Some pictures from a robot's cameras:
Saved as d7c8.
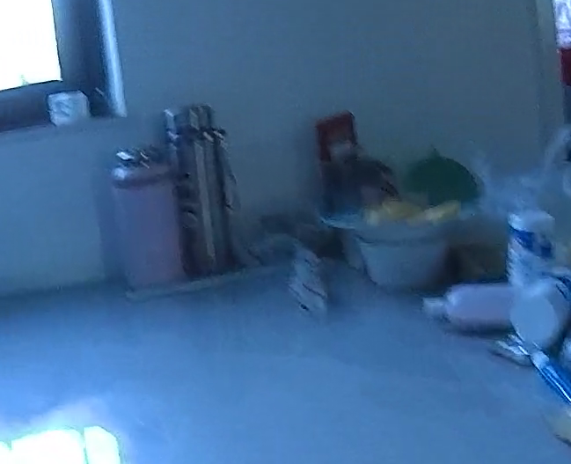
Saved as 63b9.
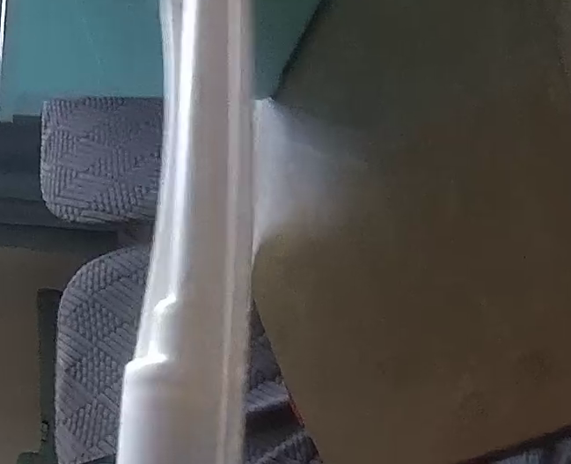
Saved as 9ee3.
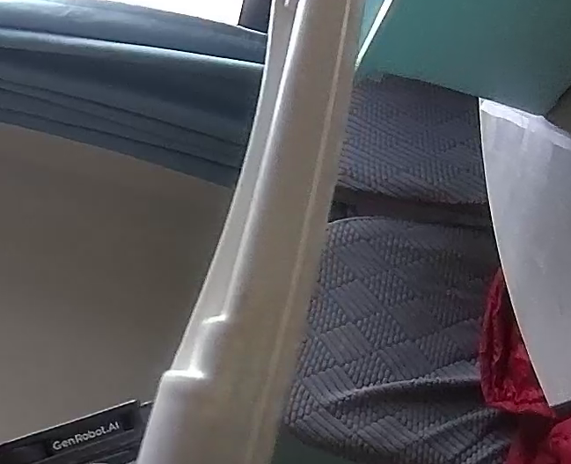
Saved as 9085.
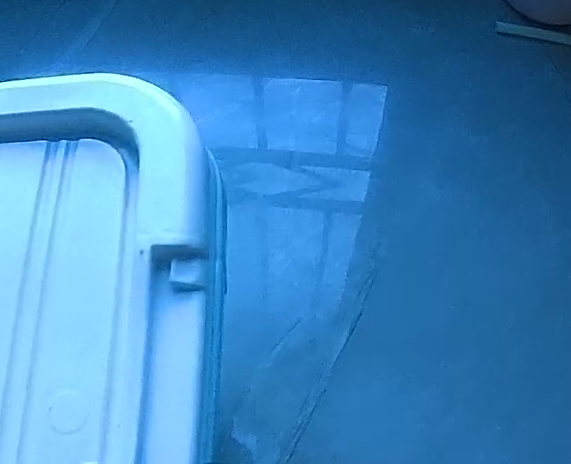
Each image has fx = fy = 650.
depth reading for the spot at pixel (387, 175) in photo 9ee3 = 102 cm.
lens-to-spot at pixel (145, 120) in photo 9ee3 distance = 131 cm.
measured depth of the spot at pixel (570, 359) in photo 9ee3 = 38 cm.
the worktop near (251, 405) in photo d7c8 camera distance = 49 cm.
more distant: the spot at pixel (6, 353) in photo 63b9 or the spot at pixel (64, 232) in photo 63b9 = The spot at pixel (6, 353) in photo 63b9.
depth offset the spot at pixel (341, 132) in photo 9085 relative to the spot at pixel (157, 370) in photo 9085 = 25 cm.
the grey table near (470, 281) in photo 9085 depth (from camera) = 37 cm.
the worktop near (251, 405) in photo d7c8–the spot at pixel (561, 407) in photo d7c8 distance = 24 cm.
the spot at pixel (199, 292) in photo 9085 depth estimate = 17 cm.
